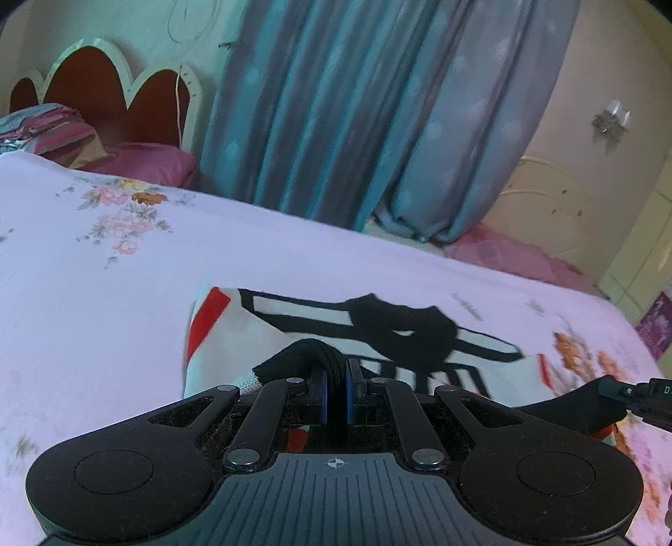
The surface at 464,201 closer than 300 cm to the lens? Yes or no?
Yes.
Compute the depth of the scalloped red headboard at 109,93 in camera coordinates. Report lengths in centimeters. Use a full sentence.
Looking through the camera, the scalloped red headboard at 109,93 is about 97.7 cm away.
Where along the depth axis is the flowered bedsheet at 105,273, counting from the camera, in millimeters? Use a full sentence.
Seen from the camera, the flowered bedsheet at 105,273 lies at a depth of 257 mm.
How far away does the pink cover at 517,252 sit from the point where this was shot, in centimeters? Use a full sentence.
Seen from the camera, the pink cover at 517,252 lies at a depth of 156.5 cm.
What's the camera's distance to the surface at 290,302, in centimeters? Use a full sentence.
Measured from the camera, the surface at 290,302 is 32.2 cm away.
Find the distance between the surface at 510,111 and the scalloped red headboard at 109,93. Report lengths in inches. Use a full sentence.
The actual distance between the surface at 510,111 and the scalloped red headboard at 109,93 is close to 75.9 in.
